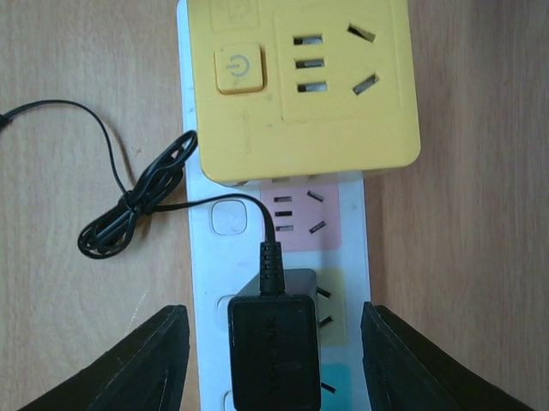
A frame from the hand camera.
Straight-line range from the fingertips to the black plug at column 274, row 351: 0.4 inches.
